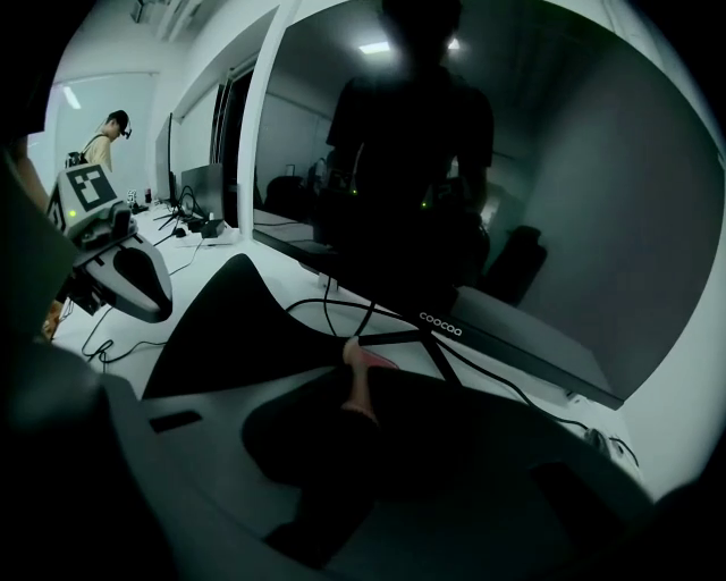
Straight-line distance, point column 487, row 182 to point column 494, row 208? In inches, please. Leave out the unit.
0.8
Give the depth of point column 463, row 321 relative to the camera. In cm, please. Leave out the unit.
14.2
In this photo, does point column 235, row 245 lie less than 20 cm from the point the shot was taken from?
no
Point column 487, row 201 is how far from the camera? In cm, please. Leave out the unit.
10.0
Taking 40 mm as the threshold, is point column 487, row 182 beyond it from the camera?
yes
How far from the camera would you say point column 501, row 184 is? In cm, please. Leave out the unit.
9.0
